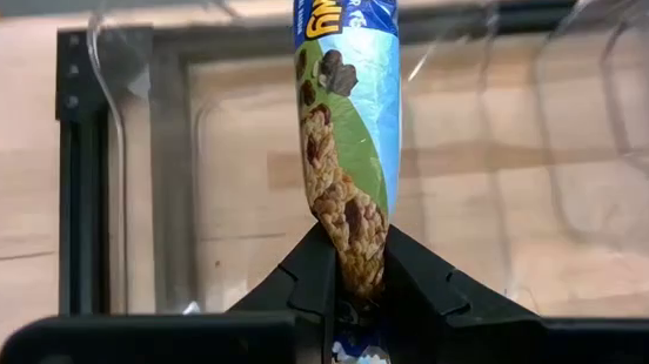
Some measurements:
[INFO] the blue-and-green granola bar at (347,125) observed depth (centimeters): 9.0
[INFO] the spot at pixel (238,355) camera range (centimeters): 3.5
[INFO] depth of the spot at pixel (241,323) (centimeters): 3.5
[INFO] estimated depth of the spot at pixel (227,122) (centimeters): 26.1
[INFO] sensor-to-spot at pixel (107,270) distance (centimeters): 24.3
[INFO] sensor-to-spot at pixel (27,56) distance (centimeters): 26.1
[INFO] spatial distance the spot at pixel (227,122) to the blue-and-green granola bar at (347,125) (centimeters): 18.7
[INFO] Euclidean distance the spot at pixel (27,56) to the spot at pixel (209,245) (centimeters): 18.5
